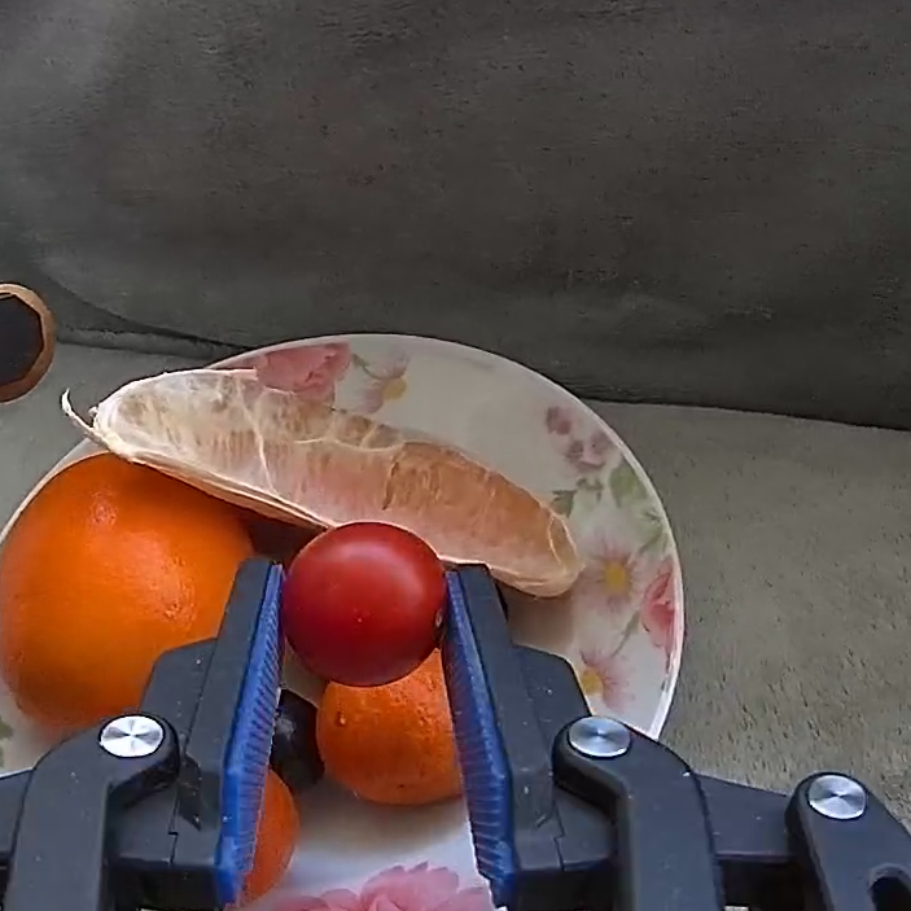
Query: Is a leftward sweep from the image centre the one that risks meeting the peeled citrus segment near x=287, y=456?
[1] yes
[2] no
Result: [1] yes
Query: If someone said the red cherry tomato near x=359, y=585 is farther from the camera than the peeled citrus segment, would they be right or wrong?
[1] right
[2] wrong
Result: [2] wrong
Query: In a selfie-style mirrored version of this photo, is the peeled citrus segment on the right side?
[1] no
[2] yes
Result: [2] yes
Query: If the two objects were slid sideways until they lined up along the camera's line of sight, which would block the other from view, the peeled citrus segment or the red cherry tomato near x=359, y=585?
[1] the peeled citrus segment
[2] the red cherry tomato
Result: [2] the red cherry tomato
